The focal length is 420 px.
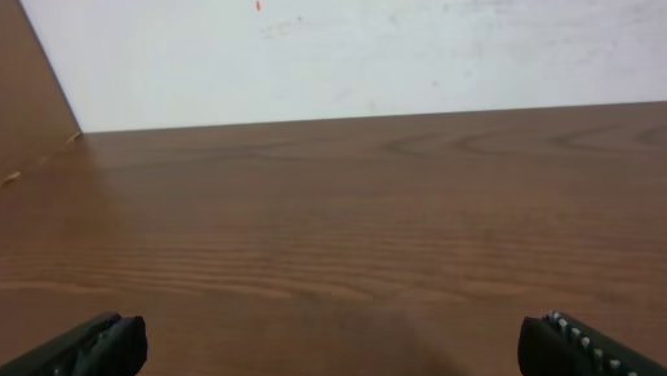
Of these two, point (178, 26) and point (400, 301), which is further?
point (178, 26)

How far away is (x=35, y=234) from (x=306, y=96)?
1.230 ft

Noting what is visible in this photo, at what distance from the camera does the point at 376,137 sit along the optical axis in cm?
55.3

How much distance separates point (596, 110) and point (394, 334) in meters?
0.441

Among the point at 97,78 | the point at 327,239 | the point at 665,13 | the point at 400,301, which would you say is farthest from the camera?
the point at 97,78

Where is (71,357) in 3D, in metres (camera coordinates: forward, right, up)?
(0.071, -0.045, -0.029)

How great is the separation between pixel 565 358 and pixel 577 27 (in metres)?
0.557

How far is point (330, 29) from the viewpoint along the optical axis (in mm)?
559

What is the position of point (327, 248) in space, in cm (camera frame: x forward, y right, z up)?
(37.5, -0.6, -5.4)

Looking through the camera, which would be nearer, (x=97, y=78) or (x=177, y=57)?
(x=177, y=57)

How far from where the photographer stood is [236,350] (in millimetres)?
293

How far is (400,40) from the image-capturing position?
552mm

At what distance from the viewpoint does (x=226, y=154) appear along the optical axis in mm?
566

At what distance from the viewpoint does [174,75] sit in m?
0.628

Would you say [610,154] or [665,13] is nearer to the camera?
[610,154]

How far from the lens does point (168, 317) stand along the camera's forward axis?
1.075 ft

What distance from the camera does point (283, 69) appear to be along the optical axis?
1.956 ft

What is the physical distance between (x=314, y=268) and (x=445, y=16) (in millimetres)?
369

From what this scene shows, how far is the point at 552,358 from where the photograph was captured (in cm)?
8.1

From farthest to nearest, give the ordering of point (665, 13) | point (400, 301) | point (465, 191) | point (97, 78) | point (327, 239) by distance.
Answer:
point (97, 78) → point (665, 13) → point (465, 191) → point (327, 239) → point (400, 301)

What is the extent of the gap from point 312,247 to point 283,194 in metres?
0.101

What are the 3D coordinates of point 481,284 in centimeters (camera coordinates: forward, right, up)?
(31.6, 11.2, -7.3)

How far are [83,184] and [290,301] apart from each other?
1.241 feet
